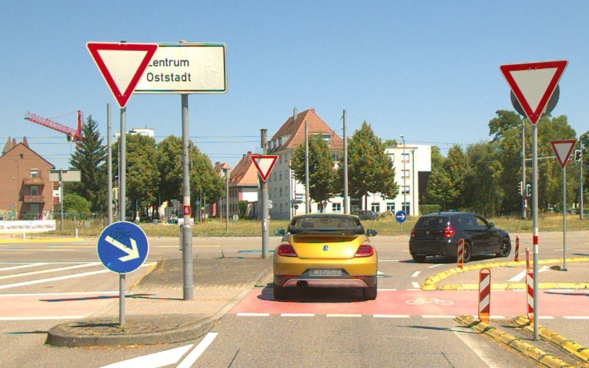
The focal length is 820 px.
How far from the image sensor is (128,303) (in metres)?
14.2

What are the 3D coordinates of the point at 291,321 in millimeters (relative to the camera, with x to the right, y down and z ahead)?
(-37, 1812, 11392)

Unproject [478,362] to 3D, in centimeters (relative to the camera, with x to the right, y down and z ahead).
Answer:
(187, 174, 822)

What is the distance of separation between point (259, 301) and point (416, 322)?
3472 mm

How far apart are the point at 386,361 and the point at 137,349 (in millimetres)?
2835

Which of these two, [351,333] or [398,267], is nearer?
[351,333]

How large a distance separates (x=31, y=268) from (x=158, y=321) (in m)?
16.5

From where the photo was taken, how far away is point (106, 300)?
49.5 feet

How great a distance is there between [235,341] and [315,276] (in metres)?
3.88

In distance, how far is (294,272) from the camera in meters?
13.4

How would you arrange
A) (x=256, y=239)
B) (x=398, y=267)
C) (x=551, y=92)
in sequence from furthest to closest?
(x=256, y=239)
(x=398, y=267)
(x=551, y=92)

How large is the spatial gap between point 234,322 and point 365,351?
9.45ft

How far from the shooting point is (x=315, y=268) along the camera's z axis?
1323 centimetres

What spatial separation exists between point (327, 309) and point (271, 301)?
54.1 inches

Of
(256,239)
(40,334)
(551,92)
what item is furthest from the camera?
(256,239)

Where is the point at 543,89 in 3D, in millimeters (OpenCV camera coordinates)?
(3013, -1091, 9809)

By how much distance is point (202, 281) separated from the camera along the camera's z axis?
57.0 feet

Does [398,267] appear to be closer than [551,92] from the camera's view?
No

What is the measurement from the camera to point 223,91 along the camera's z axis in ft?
46.6

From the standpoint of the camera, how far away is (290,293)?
14171mm

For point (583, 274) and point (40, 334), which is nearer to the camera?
point (40, 334)

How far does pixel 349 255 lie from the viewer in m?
13.4

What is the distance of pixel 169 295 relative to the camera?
50.1ft
